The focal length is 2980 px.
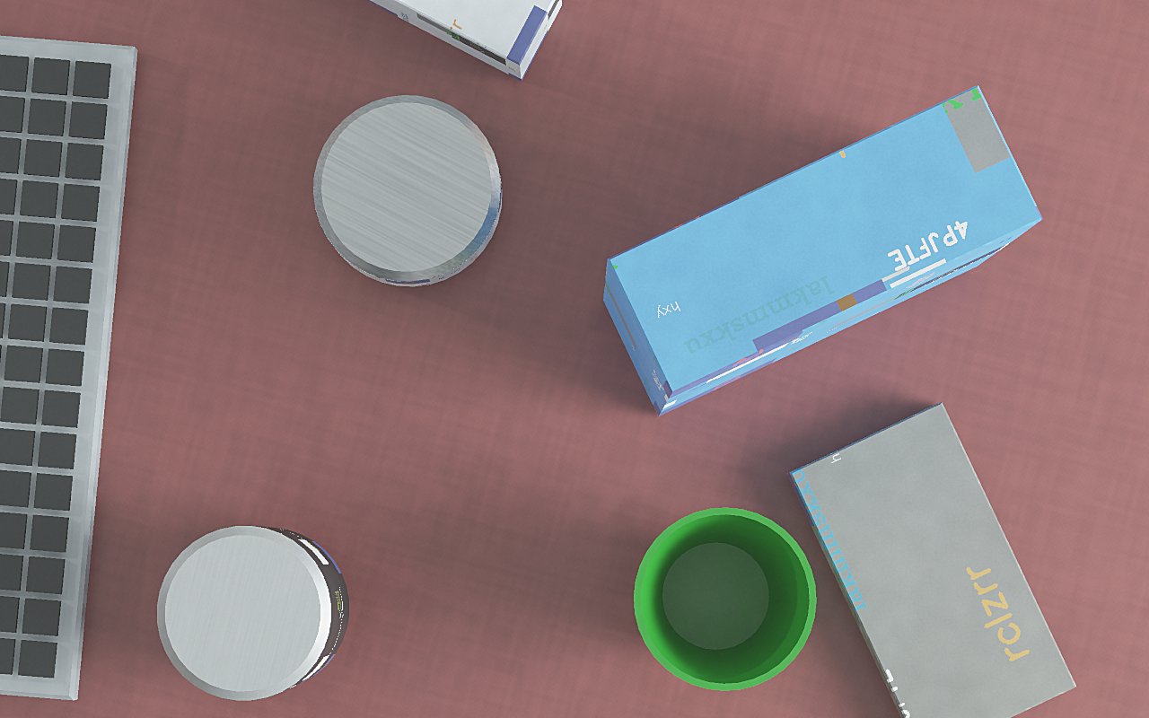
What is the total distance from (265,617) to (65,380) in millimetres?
174

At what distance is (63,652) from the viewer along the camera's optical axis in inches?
53.34

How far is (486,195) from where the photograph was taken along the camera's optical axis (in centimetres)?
134.7

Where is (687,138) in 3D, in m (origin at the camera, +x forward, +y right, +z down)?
(1.384, 0.052, -0.102)

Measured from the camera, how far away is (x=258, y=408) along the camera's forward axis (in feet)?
4.514

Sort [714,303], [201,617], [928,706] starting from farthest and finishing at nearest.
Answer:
[928,706], [201,617], [714,303]

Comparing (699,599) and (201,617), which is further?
(699,599)

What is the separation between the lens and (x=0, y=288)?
1.363m

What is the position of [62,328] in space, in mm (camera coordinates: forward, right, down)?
(1361, -234, -14)

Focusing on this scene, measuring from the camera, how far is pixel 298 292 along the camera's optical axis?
1.379 meters

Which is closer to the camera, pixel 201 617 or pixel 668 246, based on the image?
pixel 668 246

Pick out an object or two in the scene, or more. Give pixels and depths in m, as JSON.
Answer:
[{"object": "box", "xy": [818, 250], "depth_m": 1.184}, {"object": "can", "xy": [407, 190], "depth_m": 1.347}]

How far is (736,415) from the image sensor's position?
1.375 meters

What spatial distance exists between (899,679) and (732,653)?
0.076 m

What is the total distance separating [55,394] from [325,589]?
18.2cm

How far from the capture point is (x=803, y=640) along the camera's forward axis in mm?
1278

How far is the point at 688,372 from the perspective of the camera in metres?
1.181

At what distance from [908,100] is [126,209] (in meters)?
0.367
